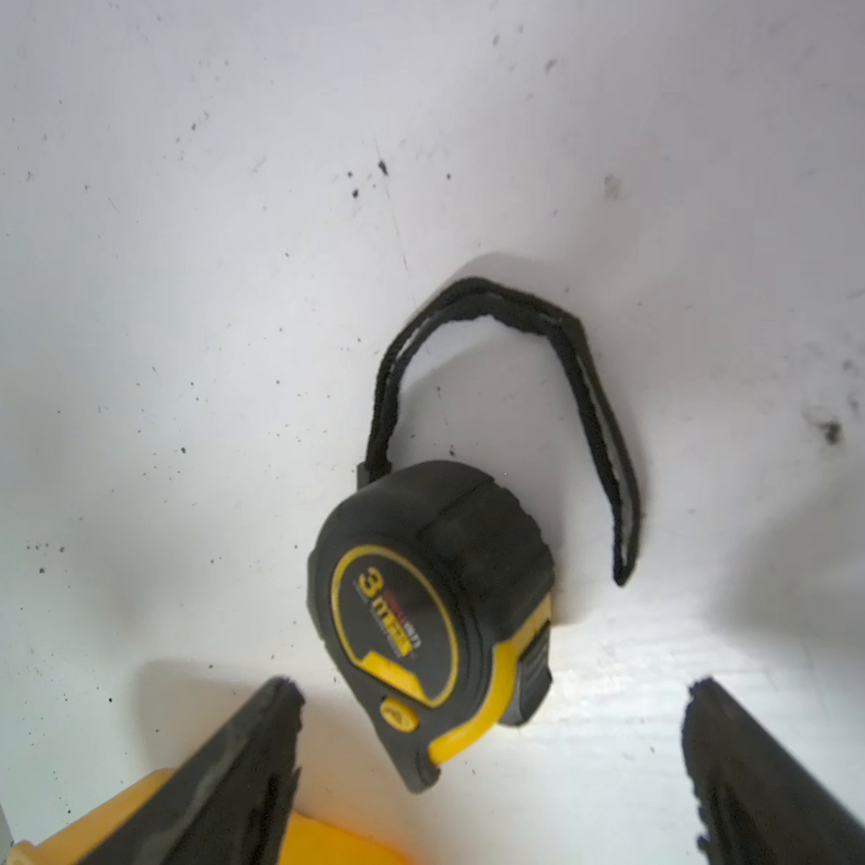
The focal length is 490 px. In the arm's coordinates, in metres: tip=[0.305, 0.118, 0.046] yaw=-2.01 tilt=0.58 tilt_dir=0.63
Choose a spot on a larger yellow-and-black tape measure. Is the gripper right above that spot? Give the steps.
Larger yellow-and-black tape measure: at (431, 563)
Where the gripper would land: (504, 680)
Error right in the picture ≈ -0.015 m
Error up in the picture ≈ 0.023 m
Picture right, in the arm's axes = (cos(yaw), sin(yaw)) = (cos(-2.01), sin(-2.01)) = (-0.425, -0.905)
Picture up, in the arm's axes = (-sin(yaw), cos(yaw)) = (0.905, -0.425)
Move = error right × picture right + error up × picture up = -0.015 × (-0.425, -0.905) + 0.023 × (0.905, -0.425) = (0.027, 0.004) m
Goal = tip + move = (0.305, 0.118) + (0.027, 0.004) = (0.332, 0.122) m
Length of the move = √(0.027² + 0.004²) = 0.027 m
Lined up (within 0.02 m)? 0.027 ≥ 0.02, so no
